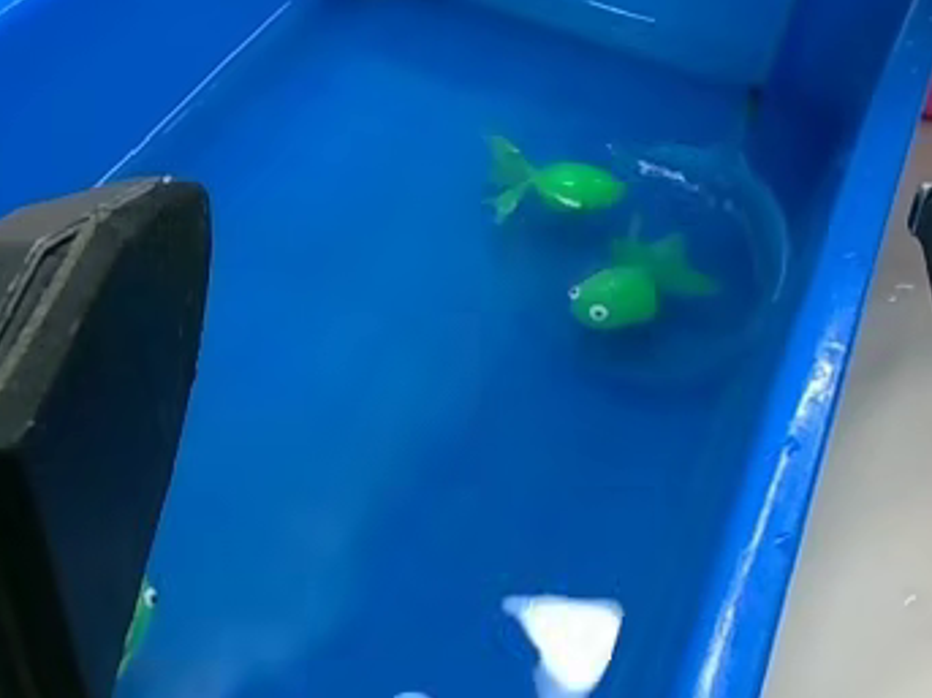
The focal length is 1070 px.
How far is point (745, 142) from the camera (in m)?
0.293
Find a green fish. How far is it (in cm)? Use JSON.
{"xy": [569, 186], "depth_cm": 27.3}
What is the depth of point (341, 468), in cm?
21.5
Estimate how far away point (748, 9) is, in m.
0.290
